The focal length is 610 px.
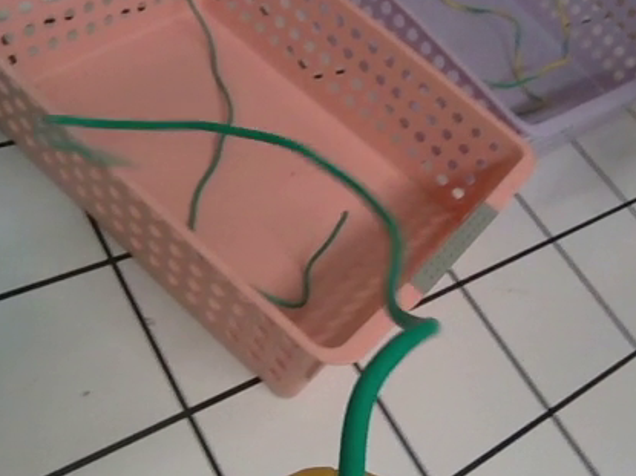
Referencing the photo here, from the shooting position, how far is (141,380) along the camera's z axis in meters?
0.314

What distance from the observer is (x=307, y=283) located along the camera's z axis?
0.371 meters

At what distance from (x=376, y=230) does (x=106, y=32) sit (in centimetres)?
23.2

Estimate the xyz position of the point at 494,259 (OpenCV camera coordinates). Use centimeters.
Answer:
(12.6, 1.6, 43.1)

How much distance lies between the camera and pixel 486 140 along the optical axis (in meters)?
0.388

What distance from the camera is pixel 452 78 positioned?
0.415 metres

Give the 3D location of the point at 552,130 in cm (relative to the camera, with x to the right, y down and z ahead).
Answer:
(15.3, -7.0, 39.7)

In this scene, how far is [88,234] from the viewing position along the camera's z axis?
35.4 centimetres

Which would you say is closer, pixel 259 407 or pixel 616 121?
pixel 259 407

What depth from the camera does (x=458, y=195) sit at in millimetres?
422

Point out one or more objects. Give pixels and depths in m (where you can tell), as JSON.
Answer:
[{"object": "green cable", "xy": [354, 424]}, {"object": "pink basket", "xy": [298, 366], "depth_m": 0.284}]

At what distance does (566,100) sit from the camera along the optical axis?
21.88 inches

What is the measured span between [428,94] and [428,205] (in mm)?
80

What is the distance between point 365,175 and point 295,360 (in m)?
0.192

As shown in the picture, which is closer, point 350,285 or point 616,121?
point 350,285

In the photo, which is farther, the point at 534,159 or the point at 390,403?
the point at 534,159

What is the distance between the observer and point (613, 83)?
0.573 meters

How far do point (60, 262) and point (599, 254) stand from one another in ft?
1.253
